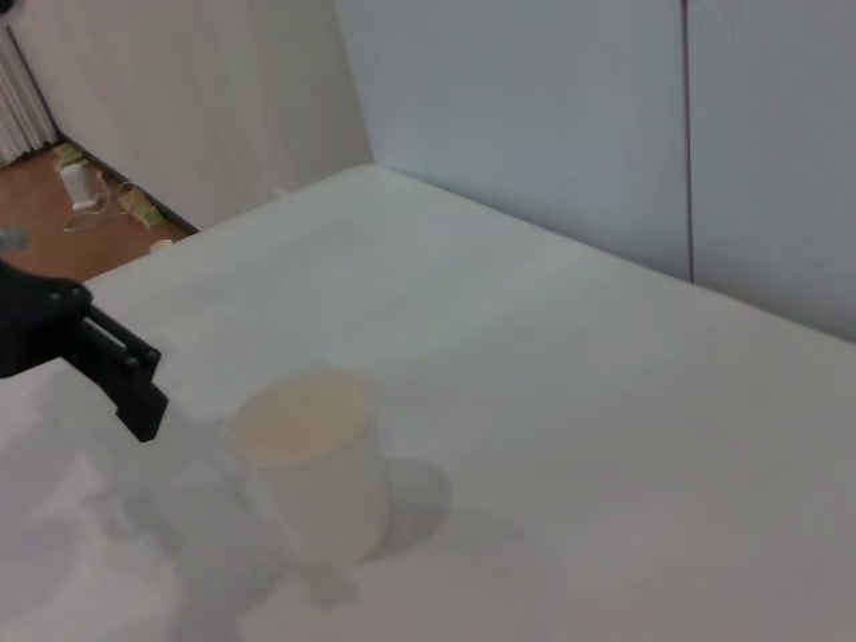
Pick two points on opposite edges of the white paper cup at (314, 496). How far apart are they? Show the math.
True span ≈ 9.4 cm
Endpoints: (293, 375), (327, 565)
Span in pixels = √((327 − 293)² + (565 − 375)²) = 193 px
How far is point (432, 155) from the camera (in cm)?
75.0
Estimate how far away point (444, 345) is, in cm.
53.8
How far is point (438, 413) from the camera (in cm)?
48.0
